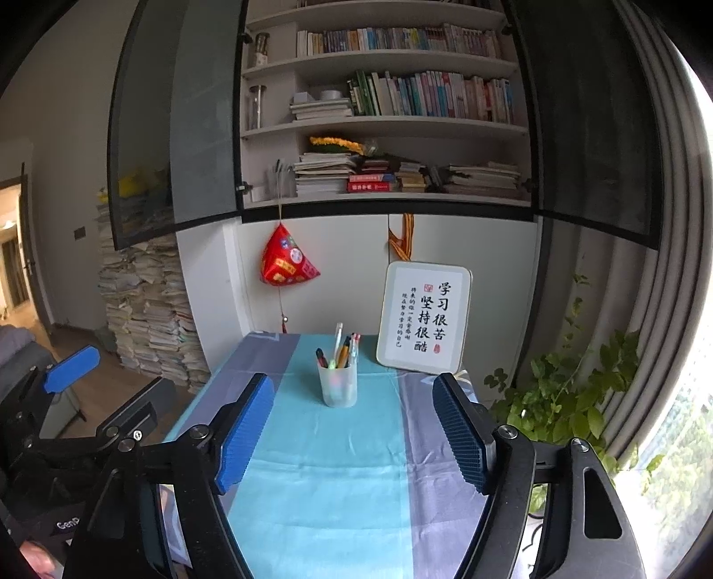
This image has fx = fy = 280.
1. Estimate, in the real 3D scene, the distance from the spot at column 493, row 137 to the spot at column 382, row 331.
(a) 88.1 cm (b) 174.4 cm
(a) 88.1 cm
2. Estimate, in the real 3D scene, the distance from the spot at column 356, row 394 to the spot at column 508, row 352.
(a) 670.0 cm (b) 322.6 cm (c) 74.8 cm (d) 155.3 cm
(c) 74.8 cm
3. Estimate, in the real 3D scene, the distance from the spot at column 174, row 360 to the spot at column 424, row 91.
(a) 166.7 cm (b) 687.5 cm (c) 338.5 cm (d) 1396.2 cm
(a) 166.7 cm
4. Work out how far the spot at column 284, row 413 is from the camera's viewpoint.
(a) 47.4 cm (b) 10.5 cm (c) 17.4 cm (d) 28.7 cm
(a) 47.4 cm
5. Give the depth of the spot at column 356, row 394 relative to the camera.
(a) 49.9 cm (b) 30.5 cm
(a) 49.9 cm
6. The spot at column 508, row 352 or the spot at column 174, row 360, farther from camera?
(a) the spot at column 508, row 352 (b) the spot at column 174, row 360
(b) the spot at column 174, row 360
7. Check which of the spot at column 493, row 137 and the spot at column 382, row 331 is farther from the camera.
(a) the spot at column 493, row 137 (b) the spot at column 382, row 331
(a) the spot at column 493, row 137
